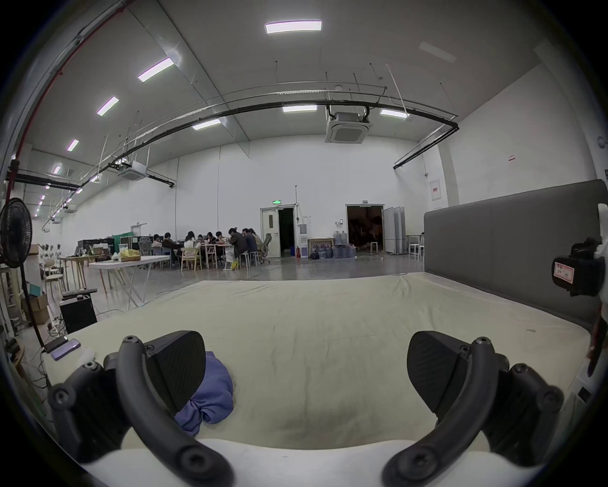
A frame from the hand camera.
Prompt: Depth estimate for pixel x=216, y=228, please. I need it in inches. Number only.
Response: 283.7

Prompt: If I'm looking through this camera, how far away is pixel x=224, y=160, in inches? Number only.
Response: 278.3

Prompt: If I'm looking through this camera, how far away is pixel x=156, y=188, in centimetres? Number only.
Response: 709.4

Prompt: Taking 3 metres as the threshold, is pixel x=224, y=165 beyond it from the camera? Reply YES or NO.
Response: YES.

